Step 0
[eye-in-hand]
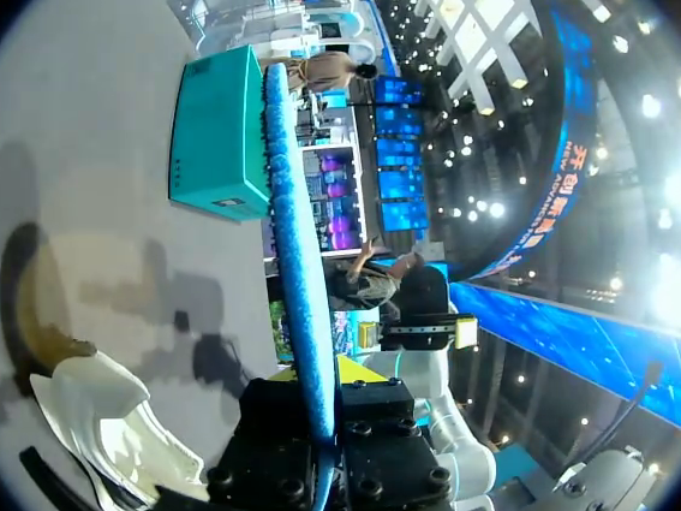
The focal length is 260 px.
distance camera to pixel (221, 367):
0.468 meters
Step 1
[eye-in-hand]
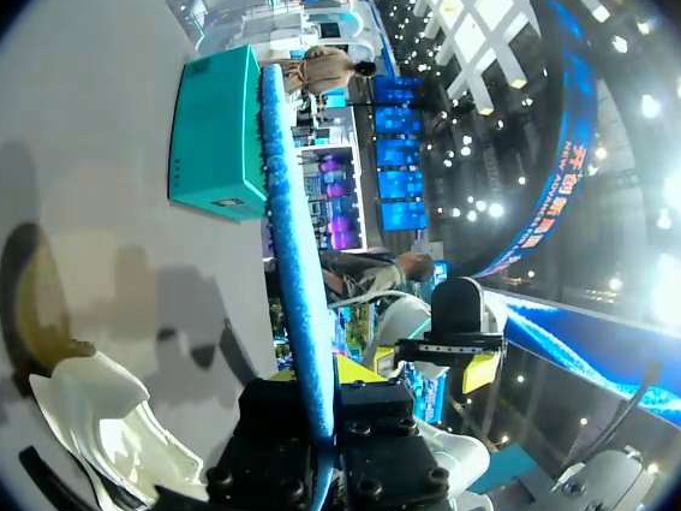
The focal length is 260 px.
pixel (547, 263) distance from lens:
3.333 meters
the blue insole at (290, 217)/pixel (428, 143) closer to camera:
the blue insole at (290, 217)
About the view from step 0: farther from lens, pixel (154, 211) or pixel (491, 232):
pixel (491, 232)
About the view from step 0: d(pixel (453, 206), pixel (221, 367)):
6.102 meters
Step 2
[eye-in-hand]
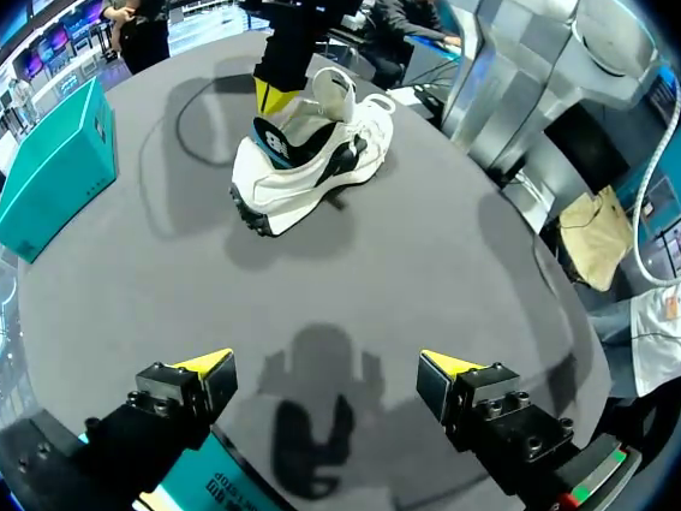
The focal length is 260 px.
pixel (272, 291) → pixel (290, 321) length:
0.042 meters
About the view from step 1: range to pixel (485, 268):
4.494 meters
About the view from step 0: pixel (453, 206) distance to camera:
5.607 meters
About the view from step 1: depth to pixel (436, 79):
4.972 meters
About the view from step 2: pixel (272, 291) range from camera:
0.290 meters
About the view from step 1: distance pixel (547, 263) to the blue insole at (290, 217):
4.866 meters
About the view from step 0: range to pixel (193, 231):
0.430 meters
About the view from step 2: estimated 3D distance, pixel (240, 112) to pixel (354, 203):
0.312 meters
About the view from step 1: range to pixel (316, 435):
0.059 meters
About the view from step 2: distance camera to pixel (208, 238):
0.305 meters
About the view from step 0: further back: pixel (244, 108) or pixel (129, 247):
pixel (244, 108)
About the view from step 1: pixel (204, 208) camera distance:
0.461 meters
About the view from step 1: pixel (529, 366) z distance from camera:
3.502 meters
